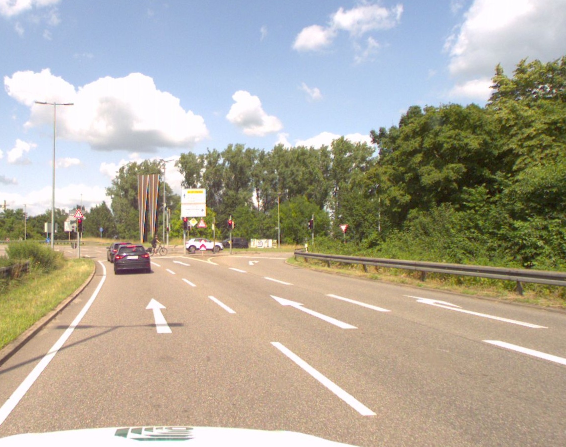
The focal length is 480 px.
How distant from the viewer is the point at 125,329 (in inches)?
311

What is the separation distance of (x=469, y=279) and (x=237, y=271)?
375 inches

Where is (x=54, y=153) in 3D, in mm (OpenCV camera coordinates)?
(-14119, -4401, 27630)

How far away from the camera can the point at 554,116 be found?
106 ft

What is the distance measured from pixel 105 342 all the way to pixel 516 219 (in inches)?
673

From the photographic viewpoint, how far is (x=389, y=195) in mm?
35675

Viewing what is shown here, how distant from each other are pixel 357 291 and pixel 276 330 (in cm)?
699

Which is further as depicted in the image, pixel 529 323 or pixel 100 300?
pixel 100 300

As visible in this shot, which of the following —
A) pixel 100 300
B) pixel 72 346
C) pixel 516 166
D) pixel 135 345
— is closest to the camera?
pixel 72 346

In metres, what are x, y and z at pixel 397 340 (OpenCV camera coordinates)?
(1.55, 1.71, 7.79)

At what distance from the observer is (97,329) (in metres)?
7.78

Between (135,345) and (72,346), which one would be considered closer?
(72,346)

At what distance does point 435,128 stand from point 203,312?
27777 millimetres

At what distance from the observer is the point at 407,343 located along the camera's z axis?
25.3 feet

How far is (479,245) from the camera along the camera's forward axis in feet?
68.8

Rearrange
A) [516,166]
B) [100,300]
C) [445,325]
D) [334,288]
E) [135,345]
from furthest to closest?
1. [516,166]
2. [334,288]
3. [100,300]
4. [445,325]
5. [135,345]

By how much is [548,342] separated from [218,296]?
7129mm

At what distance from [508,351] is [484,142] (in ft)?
87.1

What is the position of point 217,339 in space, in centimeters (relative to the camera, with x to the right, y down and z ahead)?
(-105, 176, 735)

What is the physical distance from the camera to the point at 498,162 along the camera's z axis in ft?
125

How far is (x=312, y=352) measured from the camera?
6701 mm

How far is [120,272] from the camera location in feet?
72.8

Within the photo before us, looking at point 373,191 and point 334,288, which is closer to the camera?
point 334,288
